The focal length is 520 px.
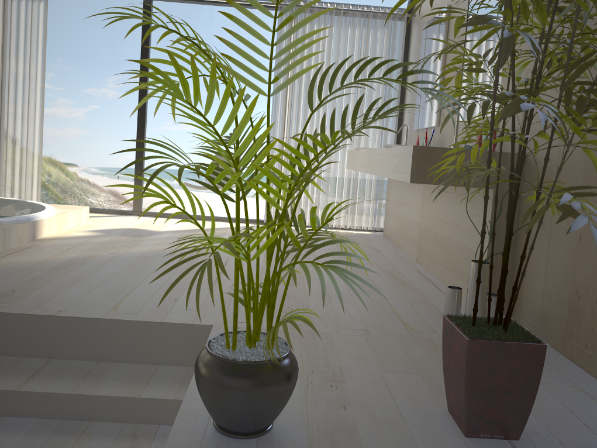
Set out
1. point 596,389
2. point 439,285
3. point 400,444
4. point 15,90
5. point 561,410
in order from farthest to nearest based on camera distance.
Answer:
point 15,90 → point 439,285 → point 596,389 → point 561,410 → point 400,444

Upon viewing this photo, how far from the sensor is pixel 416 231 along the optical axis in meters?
3.72

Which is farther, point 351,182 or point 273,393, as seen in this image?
point 351,182

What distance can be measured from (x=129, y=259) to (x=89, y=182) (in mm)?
12051

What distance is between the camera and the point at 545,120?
1.05 meters

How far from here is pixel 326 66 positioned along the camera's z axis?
4770mm

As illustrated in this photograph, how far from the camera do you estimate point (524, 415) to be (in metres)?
1.34

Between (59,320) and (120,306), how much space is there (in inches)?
9.8

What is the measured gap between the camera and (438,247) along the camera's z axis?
3.20m

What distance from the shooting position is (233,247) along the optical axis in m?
1.02

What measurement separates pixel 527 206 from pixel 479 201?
262 mm

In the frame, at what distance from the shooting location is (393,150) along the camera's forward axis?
2801mm

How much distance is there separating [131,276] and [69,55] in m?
12.7

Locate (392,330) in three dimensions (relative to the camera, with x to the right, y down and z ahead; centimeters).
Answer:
(39, 44, 216)

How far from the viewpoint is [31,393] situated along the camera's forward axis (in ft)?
5.86

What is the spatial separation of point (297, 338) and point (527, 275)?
1106 mm

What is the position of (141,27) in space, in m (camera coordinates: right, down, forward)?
(-4.36, -5.45, 14.05)

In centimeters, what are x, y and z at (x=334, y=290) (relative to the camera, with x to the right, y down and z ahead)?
(19, 35, 272)

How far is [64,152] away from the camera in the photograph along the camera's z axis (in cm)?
1367

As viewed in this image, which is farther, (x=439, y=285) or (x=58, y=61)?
(x=58, y=61)

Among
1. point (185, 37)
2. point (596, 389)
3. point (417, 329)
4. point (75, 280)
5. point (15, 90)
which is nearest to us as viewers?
point (185, 37)

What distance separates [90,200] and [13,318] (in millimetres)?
13058

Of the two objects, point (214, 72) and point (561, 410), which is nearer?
point (214, 72)
